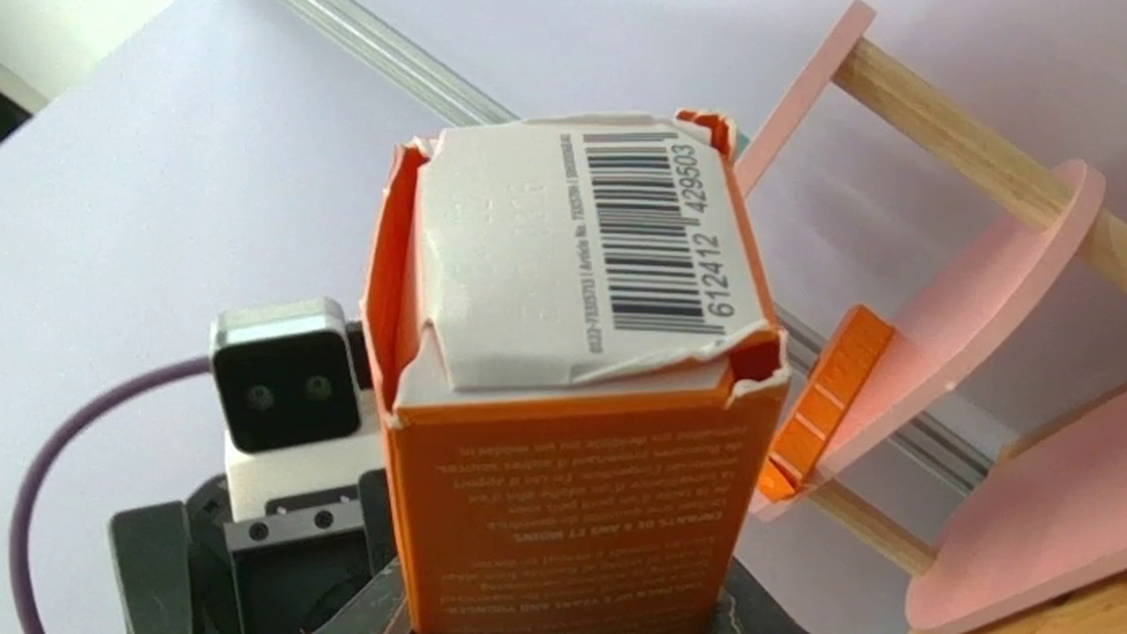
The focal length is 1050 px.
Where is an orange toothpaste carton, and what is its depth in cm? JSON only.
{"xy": [573, 482], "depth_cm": 9.5}
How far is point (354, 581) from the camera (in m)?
0.328
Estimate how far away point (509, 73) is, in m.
1.008
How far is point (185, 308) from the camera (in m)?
0.947
